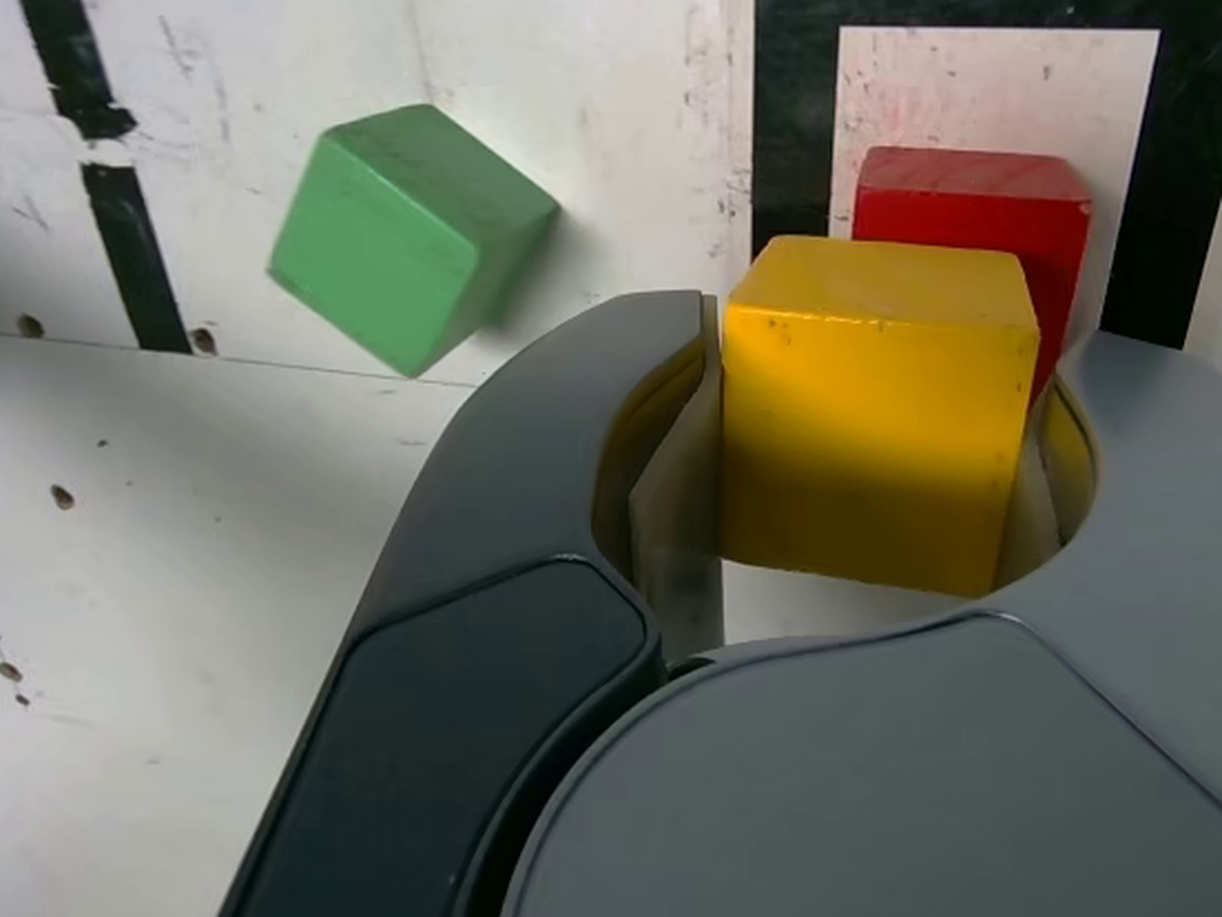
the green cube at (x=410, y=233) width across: 0.05 m
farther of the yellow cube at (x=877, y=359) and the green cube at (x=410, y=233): the green cube
